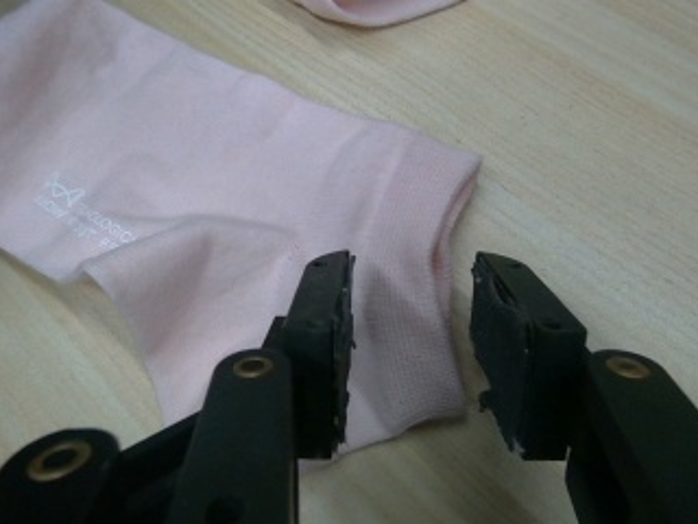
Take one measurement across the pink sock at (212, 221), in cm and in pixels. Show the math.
Real size ≈ 8.7 cm
Opposite edges: (151, 371), (269, 82)
Size in the image = √((269 - 151)² + (371 - 82)²) = 312 px
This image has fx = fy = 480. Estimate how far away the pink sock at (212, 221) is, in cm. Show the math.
Depth = focal length × real size / size in the image = 480 × 8.7 / 312 = 13.4 cm
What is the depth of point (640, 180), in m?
0.120
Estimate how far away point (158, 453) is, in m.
0.060
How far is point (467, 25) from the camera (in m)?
0.140
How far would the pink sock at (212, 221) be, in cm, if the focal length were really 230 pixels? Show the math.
Depth = focal length × real size / size in the image = 230 × 8.7 / 312 = 6.4 cm
